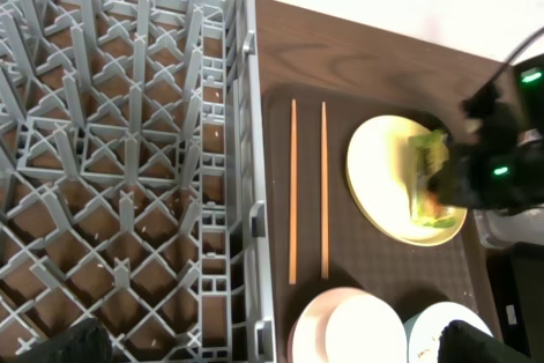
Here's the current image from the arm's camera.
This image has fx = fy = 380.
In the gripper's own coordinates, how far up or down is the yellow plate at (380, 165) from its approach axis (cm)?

down: 9.6 cm

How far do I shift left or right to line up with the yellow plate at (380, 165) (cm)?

right: 14.6 cm

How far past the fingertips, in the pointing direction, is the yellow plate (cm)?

40.1 cm

